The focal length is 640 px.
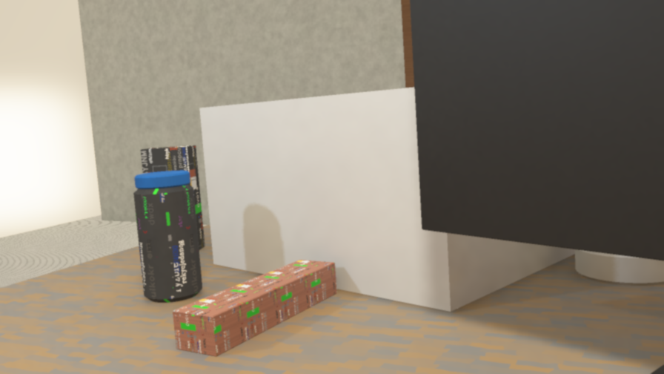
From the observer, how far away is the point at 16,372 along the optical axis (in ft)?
1.798

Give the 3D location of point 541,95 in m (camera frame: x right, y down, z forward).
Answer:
(0.152, -0.066, 0.463)

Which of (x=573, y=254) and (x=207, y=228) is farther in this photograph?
(x=207, y=228)

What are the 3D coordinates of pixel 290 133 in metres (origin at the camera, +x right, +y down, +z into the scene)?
(-0.049, -0.064, 0.758)

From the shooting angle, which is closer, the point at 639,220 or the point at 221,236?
the point at 639,220

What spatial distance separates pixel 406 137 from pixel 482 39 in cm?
16.1

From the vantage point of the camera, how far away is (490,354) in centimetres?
51.8

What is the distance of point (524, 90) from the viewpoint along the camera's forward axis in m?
0.473

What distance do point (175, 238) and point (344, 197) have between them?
0.645 feet

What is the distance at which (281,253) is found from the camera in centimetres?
79.9

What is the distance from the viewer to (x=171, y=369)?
0.531m

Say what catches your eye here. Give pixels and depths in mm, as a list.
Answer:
- jar (167, 236): 719 mm
- box (252, 307): 594 mm

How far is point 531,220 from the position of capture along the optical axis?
48.2 centimetres

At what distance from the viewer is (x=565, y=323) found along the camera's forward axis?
1.892 feet

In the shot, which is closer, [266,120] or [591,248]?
[591,248]

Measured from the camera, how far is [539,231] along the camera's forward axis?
47.8 cm

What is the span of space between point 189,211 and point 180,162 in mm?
277

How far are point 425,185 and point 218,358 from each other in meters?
0.233
